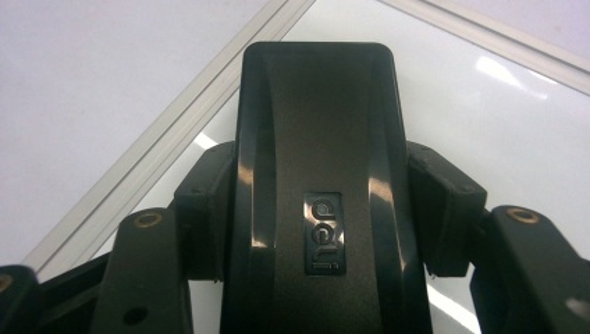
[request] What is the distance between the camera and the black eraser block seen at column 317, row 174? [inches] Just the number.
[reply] 3.0
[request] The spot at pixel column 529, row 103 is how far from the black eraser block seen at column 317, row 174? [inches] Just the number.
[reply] 4.1
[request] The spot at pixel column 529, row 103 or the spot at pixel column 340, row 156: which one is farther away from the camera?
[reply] spot at pixel column 529, row 103
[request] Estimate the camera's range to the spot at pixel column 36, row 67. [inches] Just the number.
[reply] 5.6
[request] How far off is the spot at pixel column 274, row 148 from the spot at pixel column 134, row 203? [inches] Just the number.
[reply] 2.7
